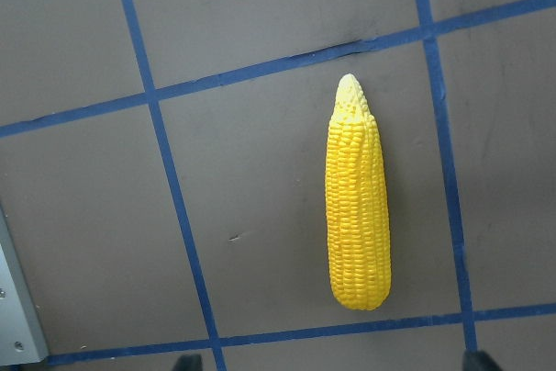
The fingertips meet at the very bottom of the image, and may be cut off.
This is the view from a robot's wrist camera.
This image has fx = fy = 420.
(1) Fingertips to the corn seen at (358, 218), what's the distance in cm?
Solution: 17.2 cm
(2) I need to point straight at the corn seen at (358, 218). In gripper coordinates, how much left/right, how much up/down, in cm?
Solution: 3.5 cm to the right; 3.5 cm up
